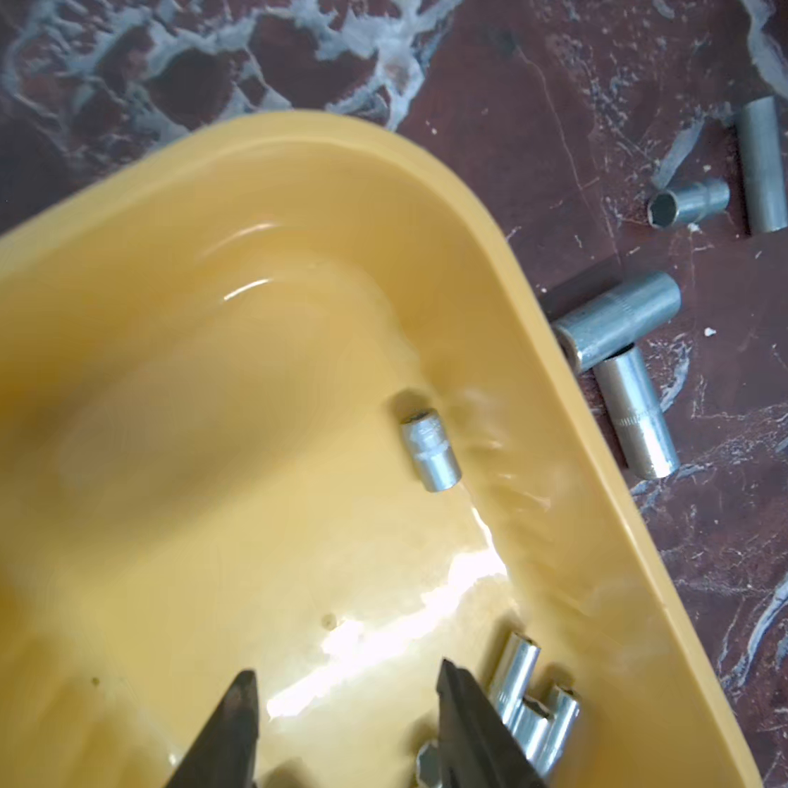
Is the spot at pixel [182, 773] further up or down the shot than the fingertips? Down.
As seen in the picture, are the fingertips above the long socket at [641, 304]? No.
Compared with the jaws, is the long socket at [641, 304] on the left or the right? Right.
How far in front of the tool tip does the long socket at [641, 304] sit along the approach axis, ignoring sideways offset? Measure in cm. About 10.5 cm.
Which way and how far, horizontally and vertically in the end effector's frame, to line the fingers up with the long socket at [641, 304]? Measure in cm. Right by 10.3 cm, up by 4.7 cm.
